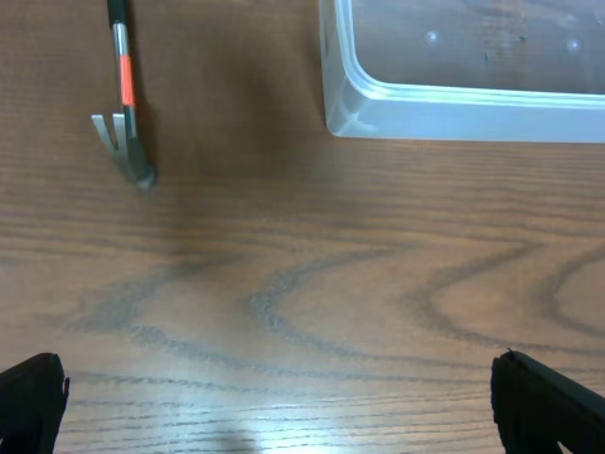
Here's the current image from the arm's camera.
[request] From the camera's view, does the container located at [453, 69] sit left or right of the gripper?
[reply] Right.
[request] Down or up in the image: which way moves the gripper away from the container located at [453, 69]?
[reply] Down.
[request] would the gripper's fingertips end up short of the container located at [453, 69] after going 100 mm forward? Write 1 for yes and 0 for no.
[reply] 1
